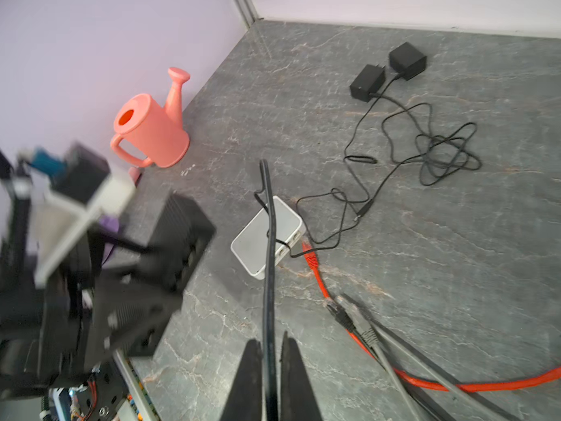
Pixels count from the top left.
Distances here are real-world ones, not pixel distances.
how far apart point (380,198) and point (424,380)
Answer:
200 mm
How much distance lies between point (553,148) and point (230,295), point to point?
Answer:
439 mm
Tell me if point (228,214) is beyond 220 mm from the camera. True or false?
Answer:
true
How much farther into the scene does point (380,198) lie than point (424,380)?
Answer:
98 mm
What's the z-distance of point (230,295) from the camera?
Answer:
408 mm
